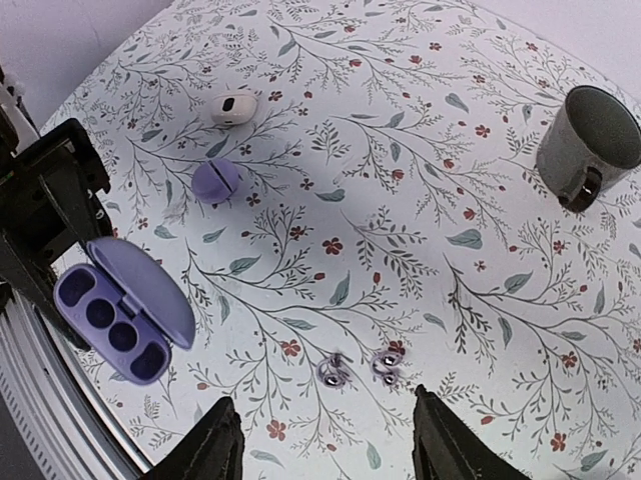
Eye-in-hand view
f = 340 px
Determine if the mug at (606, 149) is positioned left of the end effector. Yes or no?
no
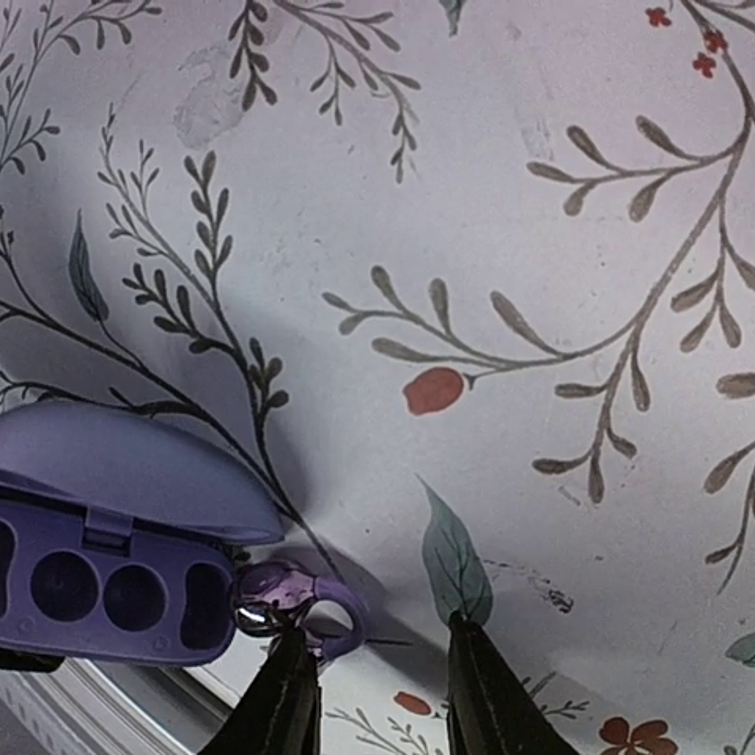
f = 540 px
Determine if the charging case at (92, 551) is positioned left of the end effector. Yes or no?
yes
